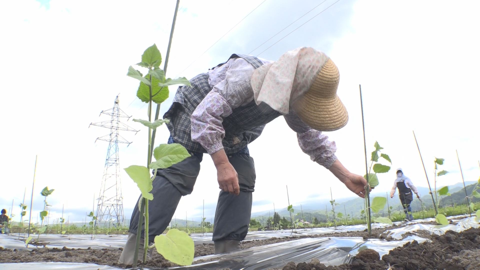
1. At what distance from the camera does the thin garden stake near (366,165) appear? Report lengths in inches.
70.1in
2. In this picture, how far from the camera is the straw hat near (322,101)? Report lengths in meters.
1.697m
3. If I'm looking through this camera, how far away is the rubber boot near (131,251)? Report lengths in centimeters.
166.2cm
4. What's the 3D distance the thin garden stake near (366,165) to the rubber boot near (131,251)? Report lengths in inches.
50.7in
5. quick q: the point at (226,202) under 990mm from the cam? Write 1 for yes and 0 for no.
0
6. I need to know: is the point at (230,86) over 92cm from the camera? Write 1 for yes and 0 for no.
1
